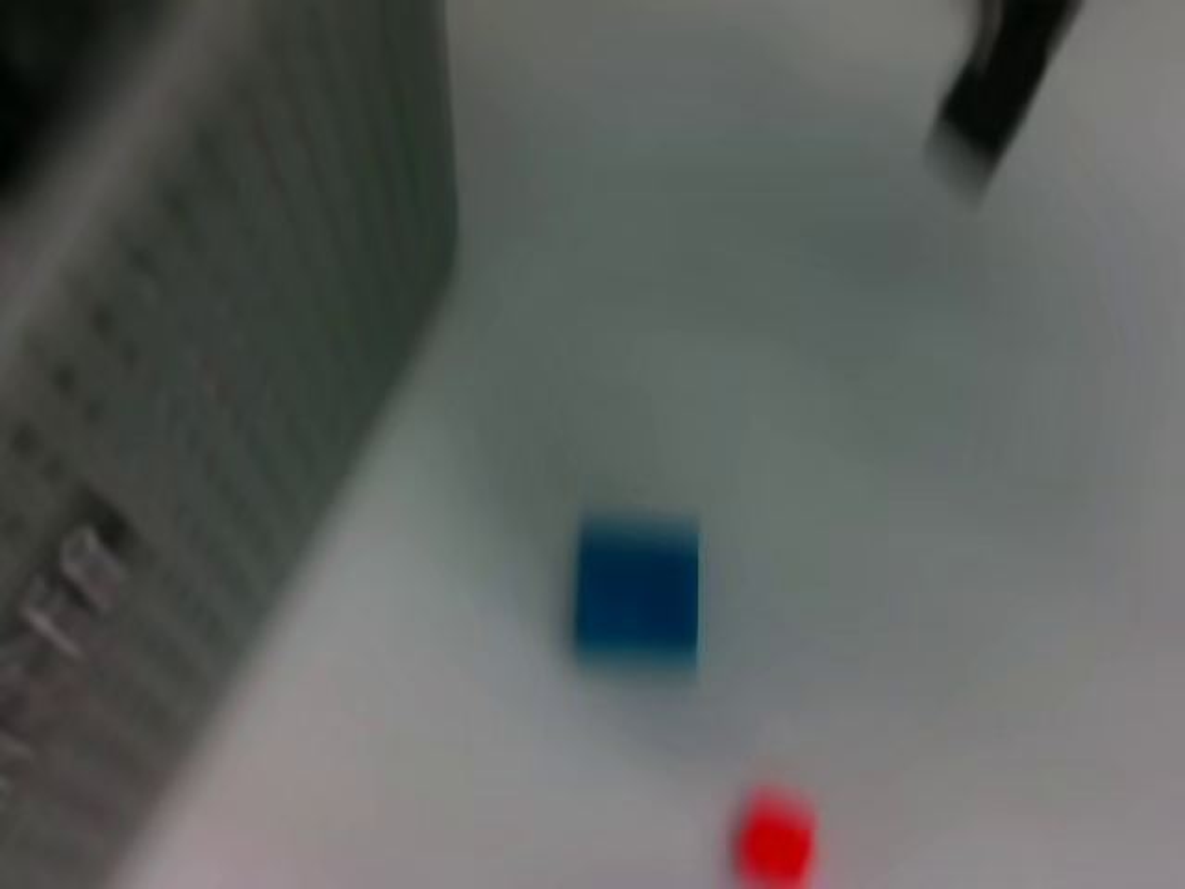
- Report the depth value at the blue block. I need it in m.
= 0.30
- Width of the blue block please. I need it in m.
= 0.03
